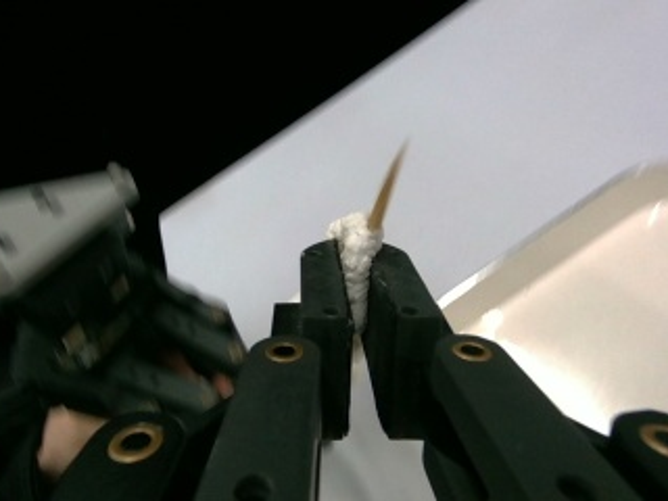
Query: between pixel [445, 153] and pixel [7, 239] which is further from camera
Result: pixel [445, 153]
